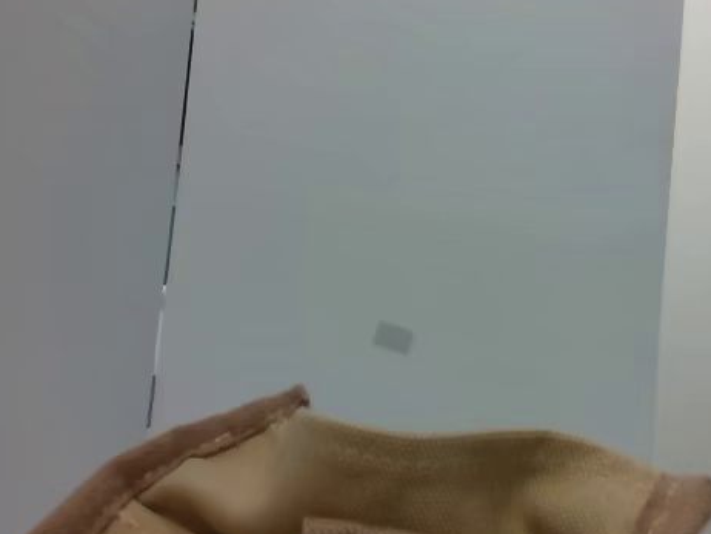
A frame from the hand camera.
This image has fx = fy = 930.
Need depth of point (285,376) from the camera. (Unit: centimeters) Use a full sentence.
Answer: The depth of point (285,376) is 78.9 cm.
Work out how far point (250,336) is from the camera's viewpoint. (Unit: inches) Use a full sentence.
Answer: Seen from the camera, point (250,336) lies at a depth of 31.5 in.
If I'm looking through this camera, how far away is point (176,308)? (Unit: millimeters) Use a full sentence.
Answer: The depth of point (176,308) is 819 mm.
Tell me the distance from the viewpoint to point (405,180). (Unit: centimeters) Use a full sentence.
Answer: Point (405,180) sits 78.4 cm from the camera.
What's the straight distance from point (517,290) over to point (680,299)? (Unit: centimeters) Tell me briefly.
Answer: Straight-line distance, point (517,290) to point (680,299): 54.2 cm.
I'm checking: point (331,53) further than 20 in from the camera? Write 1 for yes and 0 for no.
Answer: 1
